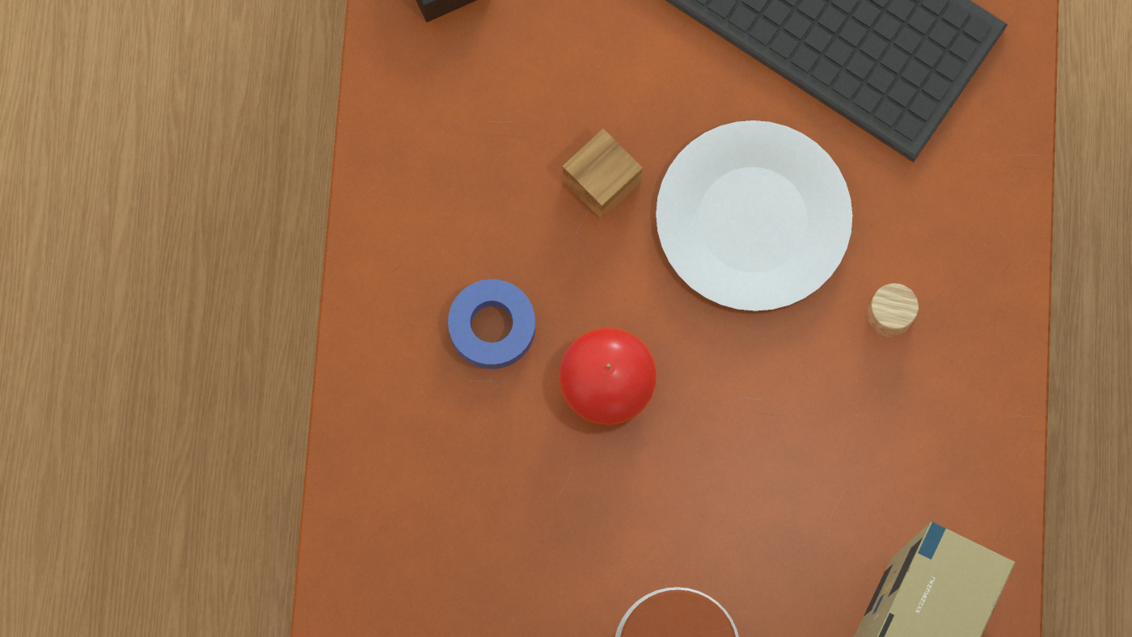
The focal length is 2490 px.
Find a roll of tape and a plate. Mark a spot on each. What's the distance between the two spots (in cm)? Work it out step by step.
Roll of tape: at (486, 298), depth ≈ 185.8 cm
Plate: at (753, 215), depth ≈ 188.6 cm
Gap in the image plane ≈ 21.2 cm
Depth gap = 188.6 - 185.8 = 2.8 cm
Total distance = √(gap in the image plane² + depth gap²) = √(21.2² + 2.8²) = 21.4 cm
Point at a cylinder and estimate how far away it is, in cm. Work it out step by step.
Pixel: (893, 310)
Edge pixels: (880, 334), (904, 286)
Span in pixels = √((904 - 880)² + (334 - 286)²) = 54 px
Actual span ≈ 4.0 cm
Depth = focal length × actual span / span in pixels = 2490 × 4.0 / 54 = 184.4 cm
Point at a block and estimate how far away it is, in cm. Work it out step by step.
Pixel: (601, 173)
Edge pixels: (578, 150), (625, 197)
Span in pixels = √((625 - 578)² + (197 - 150)²) = 66 px
Actual span ≈ 5.0 cm
Depth = focal length × actual span / span in pixels = 2490 × 5.0 / 66 = 188.6 cm
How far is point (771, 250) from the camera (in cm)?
188.0
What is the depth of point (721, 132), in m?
1.886
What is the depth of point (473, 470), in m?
1.851
